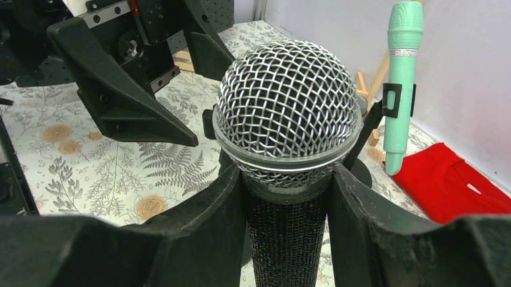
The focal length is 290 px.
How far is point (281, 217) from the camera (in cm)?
12.1
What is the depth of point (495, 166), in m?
0.647
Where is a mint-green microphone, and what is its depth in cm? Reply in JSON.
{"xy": [406, 17], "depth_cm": 37.0}
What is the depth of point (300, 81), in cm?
9.2
